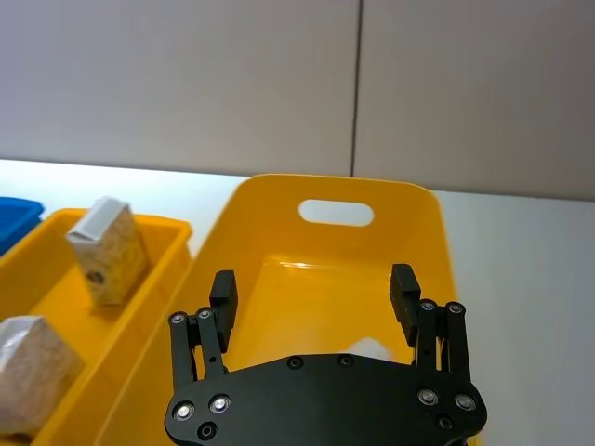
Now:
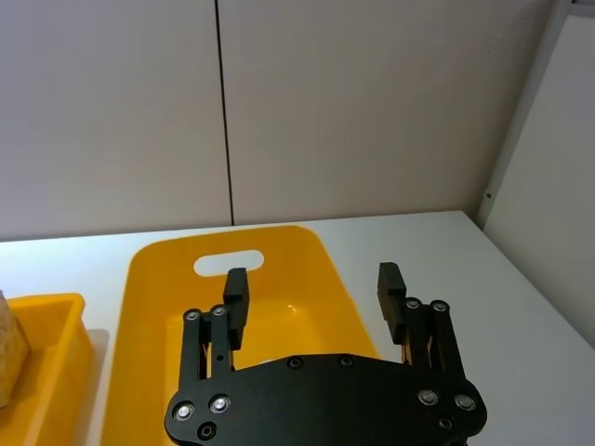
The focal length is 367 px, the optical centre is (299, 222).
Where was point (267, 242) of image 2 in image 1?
[379, 197]
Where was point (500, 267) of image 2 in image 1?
out of view
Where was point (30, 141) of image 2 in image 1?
[174, 81]
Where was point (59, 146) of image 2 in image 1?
[197, 87]
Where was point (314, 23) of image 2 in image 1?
out of view
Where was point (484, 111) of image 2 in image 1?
out of view
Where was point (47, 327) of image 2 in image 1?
[163, 248]
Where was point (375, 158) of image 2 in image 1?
[532, 121]
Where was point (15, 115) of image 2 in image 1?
[164, 55]
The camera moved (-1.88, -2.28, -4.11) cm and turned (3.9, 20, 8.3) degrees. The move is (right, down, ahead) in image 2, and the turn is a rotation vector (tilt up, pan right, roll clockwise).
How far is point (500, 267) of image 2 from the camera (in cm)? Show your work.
Match in image 1: out of view, so can't triangulate
Depth by eye ≈ 58.4 cm
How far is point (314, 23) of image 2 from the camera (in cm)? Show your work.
Match in image 1: out of view, so can't triangulate
Depth by eye ≈ 45.9 cm
